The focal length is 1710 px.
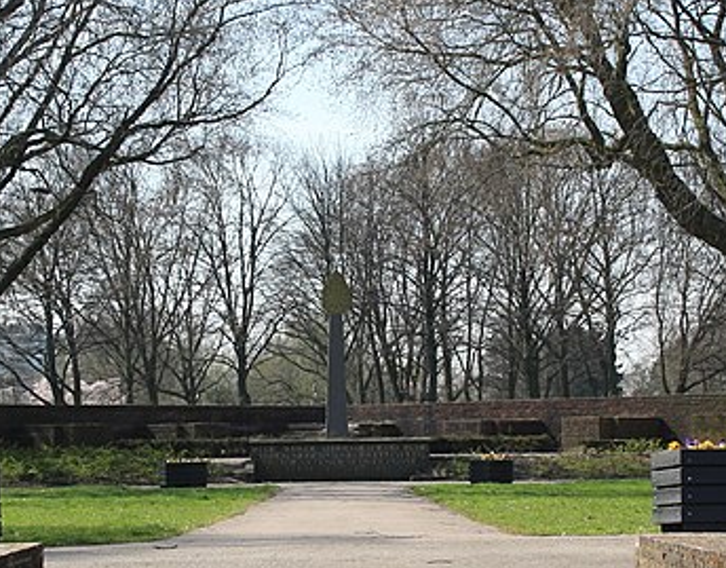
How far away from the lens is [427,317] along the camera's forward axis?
237 feet

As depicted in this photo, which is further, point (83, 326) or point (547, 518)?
point (83, 326)

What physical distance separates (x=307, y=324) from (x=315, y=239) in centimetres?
379

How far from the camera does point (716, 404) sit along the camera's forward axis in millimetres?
49595

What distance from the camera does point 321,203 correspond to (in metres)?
75.8

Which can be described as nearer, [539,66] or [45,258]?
[539,66]

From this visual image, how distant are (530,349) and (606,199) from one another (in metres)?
12.3

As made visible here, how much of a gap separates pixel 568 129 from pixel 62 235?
57.5 feet

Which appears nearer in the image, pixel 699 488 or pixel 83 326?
pixel 699 488

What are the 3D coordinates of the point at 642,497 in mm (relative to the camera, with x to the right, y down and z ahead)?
(4506, 3430, 27298)

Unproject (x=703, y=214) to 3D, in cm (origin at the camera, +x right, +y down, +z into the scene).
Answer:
(692, -141, 3479)

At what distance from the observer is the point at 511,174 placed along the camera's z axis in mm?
34032

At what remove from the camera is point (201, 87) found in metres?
35.8

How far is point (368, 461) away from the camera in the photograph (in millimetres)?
38188

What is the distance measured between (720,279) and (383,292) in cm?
1599

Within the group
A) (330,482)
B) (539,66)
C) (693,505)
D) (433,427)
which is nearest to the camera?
(693,505)

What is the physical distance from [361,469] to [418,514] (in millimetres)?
14484

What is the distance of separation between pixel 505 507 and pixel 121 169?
614 inches

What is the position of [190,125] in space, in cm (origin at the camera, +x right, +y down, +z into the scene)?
(-359, -329, 3599)

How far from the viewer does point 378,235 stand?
7378 centimetres

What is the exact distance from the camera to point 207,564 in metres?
15.0

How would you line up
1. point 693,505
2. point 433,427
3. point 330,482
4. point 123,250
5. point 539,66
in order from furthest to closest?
point 123,250 → point 433,427 → point 330,482 → point 539,66 → point 693,505

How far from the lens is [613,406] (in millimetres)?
54444
